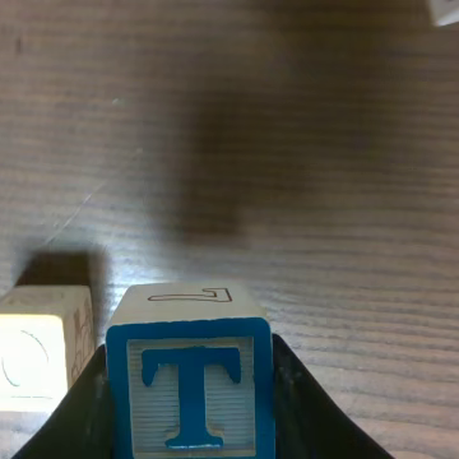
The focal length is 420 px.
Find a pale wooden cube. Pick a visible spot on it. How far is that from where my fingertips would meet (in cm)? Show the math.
Where the fingertips would meet: at (178, 379), depth ≈ 9.5 cm
Pale wooden cube: at (28, 337), depth ≈ 12.1 cm
Forward = object depth - fingertip depth = 12.1 - 9.5 = 2.6 cm
Right of the fingertips ≈ -4.4 cm
Down from the fingertips ≈ -0.3 cm
Straight-line distance = √(forward² + right² + down²) = √(2.6² + (-4.4)² + (-0.3)²) = 5.1 cm
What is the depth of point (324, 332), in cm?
14.5
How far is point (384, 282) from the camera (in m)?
0.142
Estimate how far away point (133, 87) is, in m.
0.138
